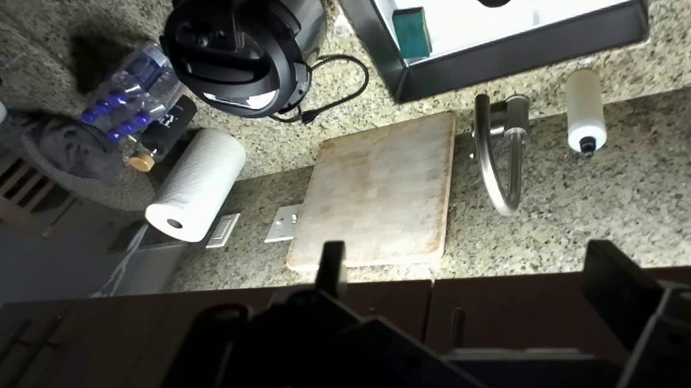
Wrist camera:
Taking depth into account, the paper towel roll at (x=182, y=211) and the cutting board at (x=376, y=199) are 50.5 centimeters apart.
The cutting board at (x=376, y=199) appears at a camera distance of 97.6 centimeters.
Physically, the paper towel roll at (x=182, y=211) is about 31.9 centimeters in length.
